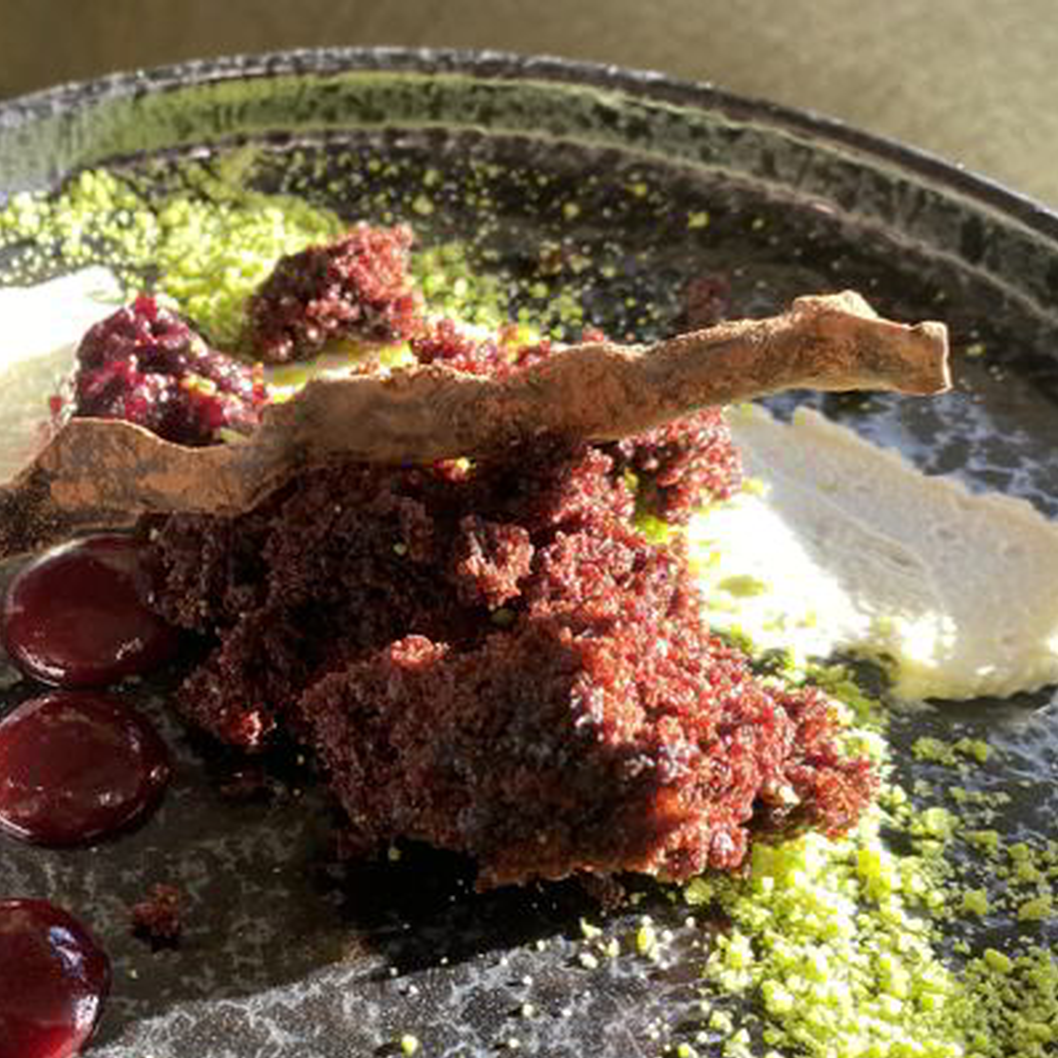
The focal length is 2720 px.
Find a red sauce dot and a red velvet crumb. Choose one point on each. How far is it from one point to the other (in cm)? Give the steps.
Red sauce dot: at (9, 992), depth ~ 30.8 cm
Red velvet crumb: at (501, 665), depth ~ 31.0 cm
Difference across the image ~ 6.7 cm
Depth difference = 31.0 - 30.8 = 0.2 cm
Straight-line distance = sqrt(difference across the image**2 + depth difference**2) = sqrt(6.7**2 + 0.2**2) = 6.7 cm
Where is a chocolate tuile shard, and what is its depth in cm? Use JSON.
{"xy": [301, 431], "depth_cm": 32.3}
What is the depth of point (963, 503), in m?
0.362
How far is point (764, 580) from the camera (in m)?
0.352
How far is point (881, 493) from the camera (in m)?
0.364
